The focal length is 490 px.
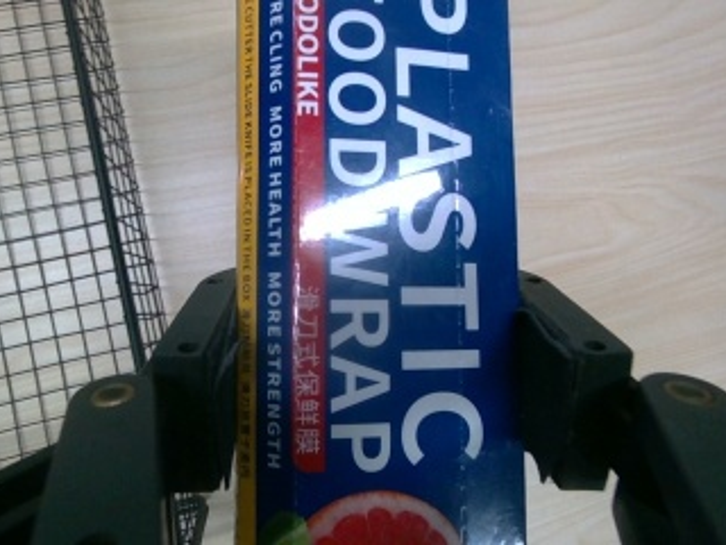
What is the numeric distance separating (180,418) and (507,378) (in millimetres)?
53

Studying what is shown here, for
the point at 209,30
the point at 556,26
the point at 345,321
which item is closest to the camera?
the point at 345,321

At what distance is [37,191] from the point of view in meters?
0.23

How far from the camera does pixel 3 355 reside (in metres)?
0.23

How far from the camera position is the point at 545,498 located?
0.28m

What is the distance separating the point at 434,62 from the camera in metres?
0.09

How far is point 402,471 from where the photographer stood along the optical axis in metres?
0.08

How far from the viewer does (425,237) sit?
8.4 cm

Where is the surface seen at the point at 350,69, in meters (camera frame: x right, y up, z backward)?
(-0.002, 0.035, -0.086)

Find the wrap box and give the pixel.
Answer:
(384,228)

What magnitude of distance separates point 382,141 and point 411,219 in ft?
0.05

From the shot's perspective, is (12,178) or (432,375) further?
(12,178)

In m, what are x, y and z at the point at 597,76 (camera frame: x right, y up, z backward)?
(0.139, 0.117, -0.304)

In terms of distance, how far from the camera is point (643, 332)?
304 mm

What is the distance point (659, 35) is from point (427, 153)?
0.31 m

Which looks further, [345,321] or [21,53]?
[21,53]

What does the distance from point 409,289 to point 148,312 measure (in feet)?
0.65

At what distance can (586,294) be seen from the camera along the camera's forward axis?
0.973ft
